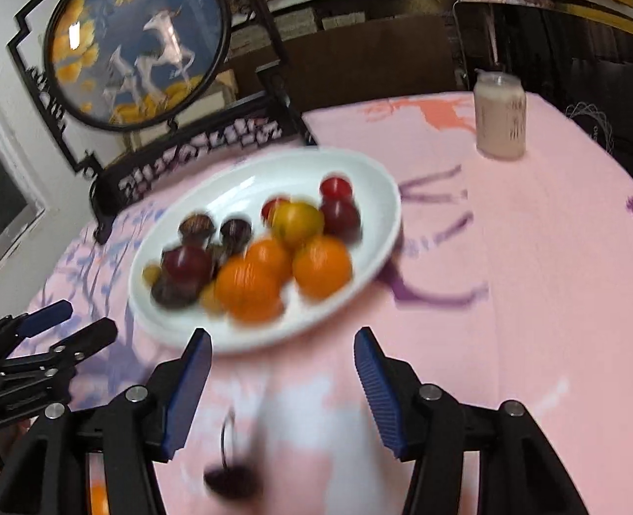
| more distant of the point at (x=279, y=424) / the point at (x=218, y=383) | the point at (x=218, y=383) |
| depth at the point at (x=298, y=492) | 4.9 in |
| the point at (x=174, y=268) distance from viewpoint | 8.0 in |
| the point at (x=267, y=112) depth from viewpoint | 16.6 in |
| viewer distance to the point at (x=63, y=177) | 37.6 in |
| camera depth of the point at (x=92, y=385) | 7.9 in |
